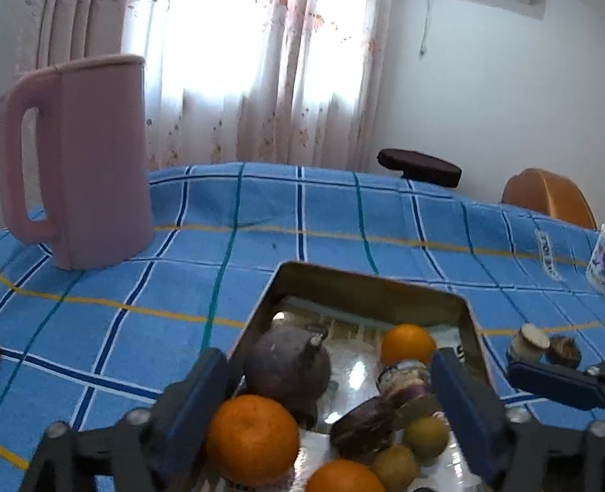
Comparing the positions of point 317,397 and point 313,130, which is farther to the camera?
point 313,130

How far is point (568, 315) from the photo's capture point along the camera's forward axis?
27.5 cm

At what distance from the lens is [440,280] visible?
1.054 ft

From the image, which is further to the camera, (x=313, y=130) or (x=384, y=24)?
(x=384, y=24)

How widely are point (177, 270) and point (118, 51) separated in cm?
81.2

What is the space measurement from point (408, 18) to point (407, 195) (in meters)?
2.52

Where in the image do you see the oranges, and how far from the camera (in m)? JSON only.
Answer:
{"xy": [253, 440], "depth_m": 0.119}

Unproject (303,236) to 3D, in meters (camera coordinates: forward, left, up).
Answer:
(0.369, -0.001, 0.011)

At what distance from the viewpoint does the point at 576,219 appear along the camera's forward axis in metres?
0.99

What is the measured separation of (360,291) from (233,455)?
0.524 feet

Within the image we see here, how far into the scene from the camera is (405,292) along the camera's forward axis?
231mm

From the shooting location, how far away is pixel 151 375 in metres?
0.18

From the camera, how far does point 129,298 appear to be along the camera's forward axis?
0.24 meters

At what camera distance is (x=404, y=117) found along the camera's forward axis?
7.725 ft

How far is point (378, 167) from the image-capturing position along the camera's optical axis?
247.0cm

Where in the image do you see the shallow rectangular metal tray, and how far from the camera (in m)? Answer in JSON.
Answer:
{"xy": [463, 316], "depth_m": 0.213}

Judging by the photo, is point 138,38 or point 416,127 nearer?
point 138,38

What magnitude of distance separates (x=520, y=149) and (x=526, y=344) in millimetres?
2473

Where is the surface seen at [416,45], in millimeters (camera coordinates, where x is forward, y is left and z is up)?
(2067, -882, 1666)
